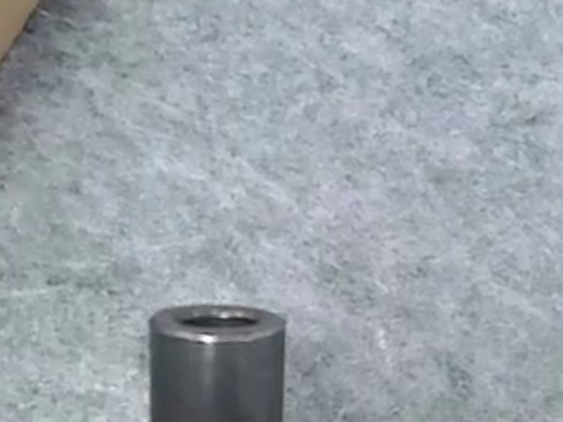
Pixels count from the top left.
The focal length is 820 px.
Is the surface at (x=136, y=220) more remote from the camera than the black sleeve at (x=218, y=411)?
Yes.
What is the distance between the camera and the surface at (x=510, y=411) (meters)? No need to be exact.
0.19
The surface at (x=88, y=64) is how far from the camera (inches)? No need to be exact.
9
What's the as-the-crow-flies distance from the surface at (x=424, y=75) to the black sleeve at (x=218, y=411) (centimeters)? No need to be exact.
16
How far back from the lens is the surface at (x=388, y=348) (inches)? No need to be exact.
8
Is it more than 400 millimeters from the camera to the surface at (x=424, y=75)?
No.
